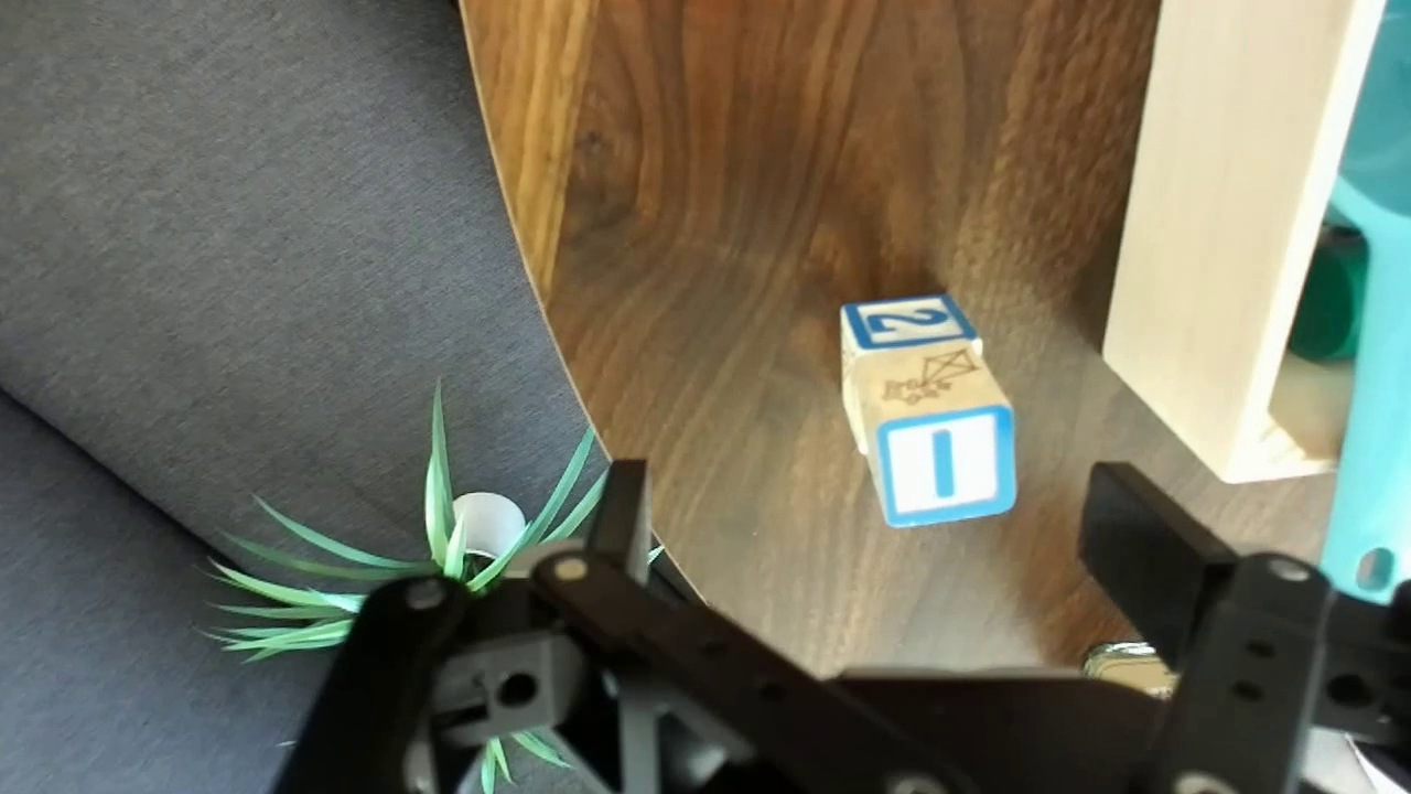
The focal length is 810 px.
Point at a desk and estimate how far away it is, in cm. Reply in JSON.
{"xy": [739, 363], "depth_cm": 23.1}
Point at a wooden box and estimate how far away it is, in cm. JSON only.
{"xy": [1224, 243], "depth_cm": 17.3}
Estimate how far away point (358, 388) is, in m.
0.938
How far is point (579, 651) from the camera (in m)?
0.107
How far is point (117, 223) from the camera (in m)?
0.837
